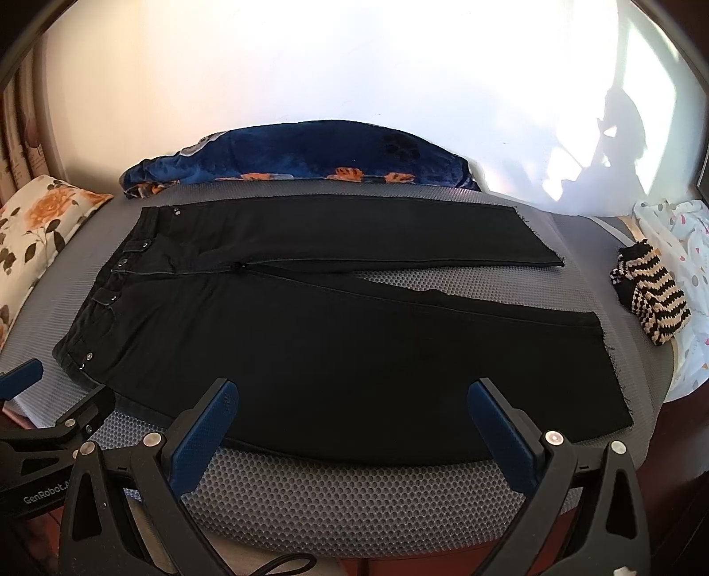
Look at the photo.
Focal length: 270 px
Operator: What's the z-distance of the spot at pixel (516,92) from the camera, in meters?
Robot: Its depth is about 0.389m.
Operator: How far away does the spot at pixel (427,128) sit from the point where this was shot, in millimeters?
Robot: 483mm from the camera.
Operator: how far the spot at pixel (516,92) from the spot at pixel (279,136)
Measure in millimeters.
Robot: 526mm or so.
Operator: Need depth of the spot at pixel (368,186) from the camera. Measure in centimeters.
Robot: Roughly 49.8cm.
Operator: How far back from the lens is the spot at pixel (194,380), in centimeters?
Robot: About 22.2cm.
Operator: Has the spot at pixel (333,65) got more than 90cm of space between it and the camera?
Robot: No
